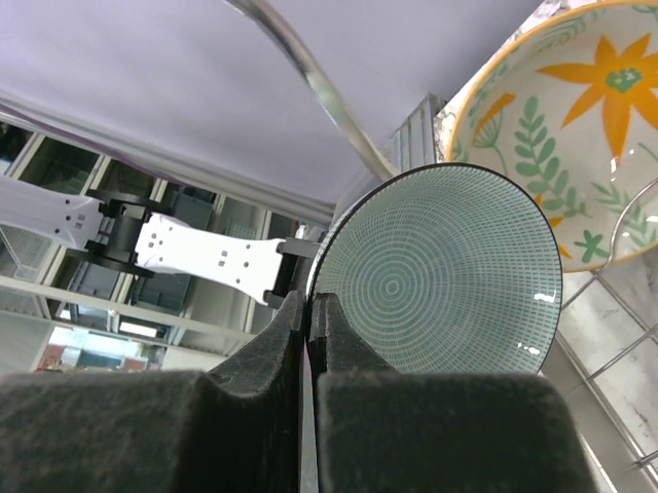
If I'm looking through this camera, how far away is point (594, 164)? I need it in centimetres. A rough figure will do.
Approximately 22 centimetres
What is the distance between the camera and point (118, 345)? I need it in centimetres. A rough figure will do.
Approximately 219 centimetres
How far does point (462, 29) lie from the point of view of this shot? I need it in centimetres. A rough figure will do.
Approximately 45 centimetres
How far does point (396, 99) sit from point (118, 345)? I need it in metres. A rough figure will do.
Approximately 2.19 metres
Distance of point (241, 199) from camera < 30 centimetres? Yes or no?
No
